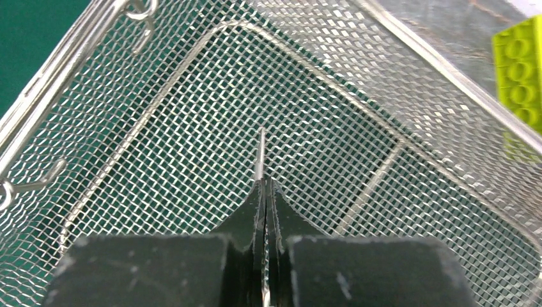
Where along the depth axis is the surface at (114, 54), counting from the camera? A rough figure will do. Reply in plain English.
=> 14 centimetres from the camera.
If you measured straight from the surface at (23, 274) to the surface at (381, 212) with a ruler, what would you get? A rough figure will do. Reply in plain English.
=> Best guess: 24 centimetres.
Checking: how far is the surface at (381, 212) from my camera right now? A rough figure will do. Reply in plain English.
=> The camera is 20 centimetres from the surface at (381, 212).
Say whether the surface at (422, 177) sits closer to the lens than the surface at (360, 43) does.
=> nope
